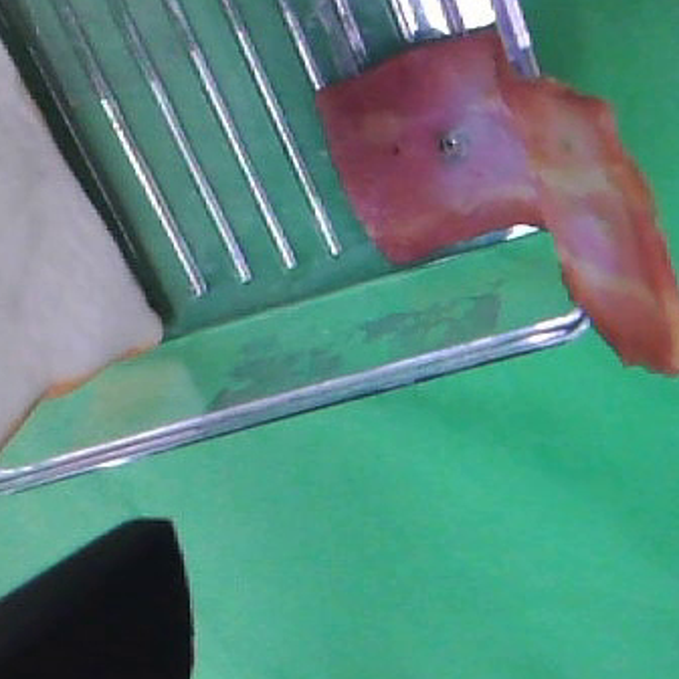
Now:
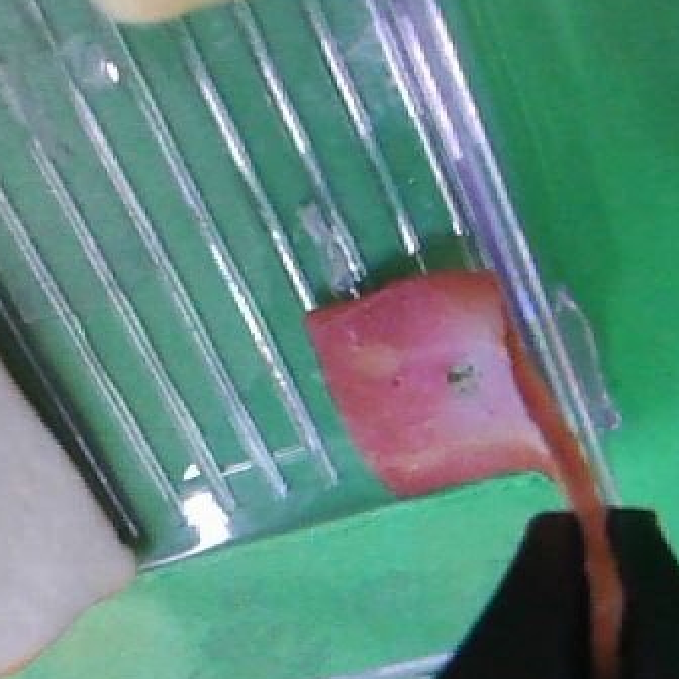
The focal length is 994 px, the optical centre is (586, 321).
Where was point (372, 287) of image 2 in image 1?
[377, 64]
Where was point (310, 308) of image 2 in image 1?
[319, 88]
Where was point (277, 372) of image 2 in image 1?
[290, 150]
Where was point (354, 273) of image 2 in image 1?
[358, 59]
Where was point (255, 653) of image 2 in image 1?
[277, 371]
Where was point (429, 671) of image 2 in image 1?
[425, 364]
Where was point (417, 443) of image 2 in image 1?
[412, 210]
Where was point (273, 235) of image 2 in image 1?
[290, 23]
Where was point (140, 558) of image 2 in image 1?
[166, 325]
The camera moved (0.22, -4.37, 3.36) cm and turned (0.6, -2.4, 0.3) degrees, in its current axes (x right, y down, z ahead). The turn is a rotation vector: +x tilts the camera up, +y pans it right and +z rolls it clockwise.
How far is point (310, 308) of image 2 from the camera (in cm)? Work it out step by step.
Same point in image 1: (319, 88)
Lens distortion: small
With the camera's turn undone = (319, 88) rotated by (-0.6, 2.4, -0.3) degrees = (363, 103)
Disparity in y = 103 - 308 = -205 px
Pixels from centre = 103 - 321 = -218 px
Depth = (focal length · move down - pixels from centre · move ahead) / disparity = (994 · (-4.37) - (-218) · 3.36) / (-205) = (-4343.78 - (-732.48)) / (-205) = -3611.3 / (-205) = 17.6 cm
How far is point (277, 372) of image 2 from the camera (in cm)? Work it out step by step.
Same point in image 1: (290, 150)
Lens distortion: small
With the camera's turn undone = (290, 150) rotated by (-0.6, 2.4, -0.3) degrees = (334, 164)
Disparity in y = 164 - 372 = -208 px
Pixels from centre = 164 - 321 = -157 px
Depth = (focal length · move down - pixels from centre · move ahead) / disparity = (994 · (-4.37) - (-157) · 3.36) / (-208) = (-4343.78 - (-527.52)) / (-208) = -3816.26 / (-208) = 18.3 cm
